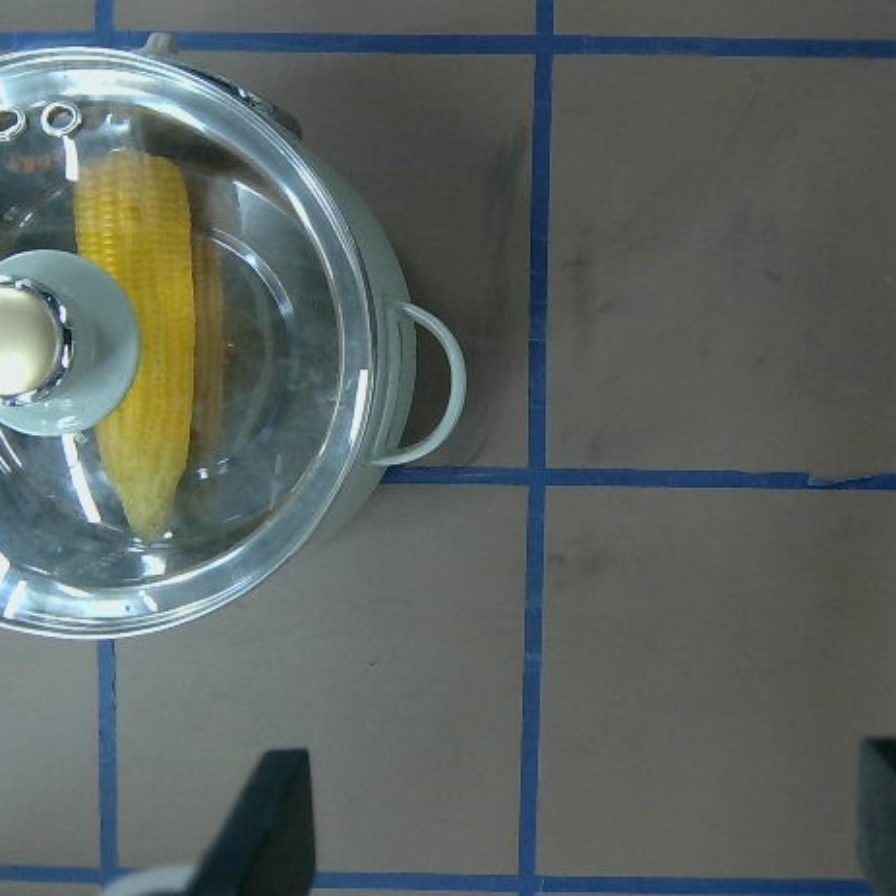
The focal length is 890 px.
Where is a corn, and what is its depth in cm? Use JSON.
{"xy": [130, 200], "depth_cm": 40.6}
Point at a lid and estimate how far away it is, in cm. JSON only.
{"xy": [130, 326], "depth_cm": 34.0}
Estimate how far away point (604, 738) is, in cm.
51.6
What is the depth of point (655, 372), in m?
0.504
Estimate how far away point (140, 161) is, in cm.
40.5
